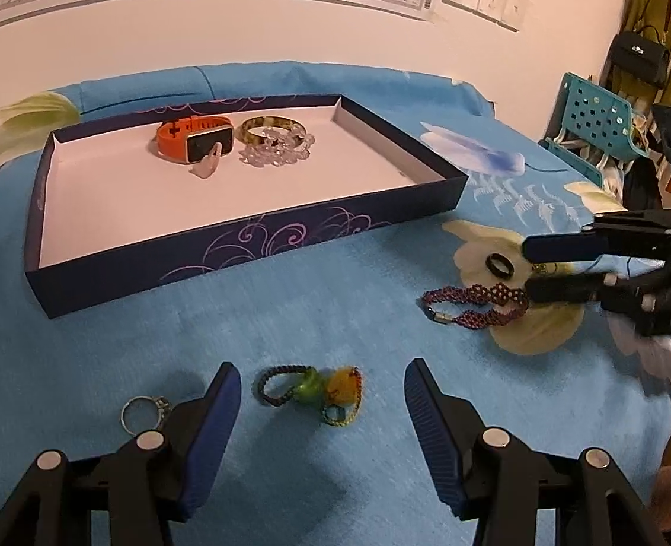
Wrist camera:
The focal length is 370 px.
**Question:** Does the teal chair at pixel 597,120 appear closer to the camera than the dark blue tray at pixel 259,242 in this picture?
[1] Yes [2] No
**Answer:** [2]

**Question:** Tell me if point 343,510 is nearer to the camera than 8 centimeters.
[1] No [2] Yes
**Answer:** [1]

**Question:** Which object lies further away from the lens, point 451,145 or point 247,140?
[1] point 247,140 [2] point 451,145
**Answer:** [2]

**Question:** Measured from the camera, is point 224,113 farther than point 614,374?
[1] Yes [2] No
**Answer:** [1]

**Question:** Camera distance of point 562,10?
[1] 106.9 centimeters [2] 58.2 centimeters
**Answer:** [2]

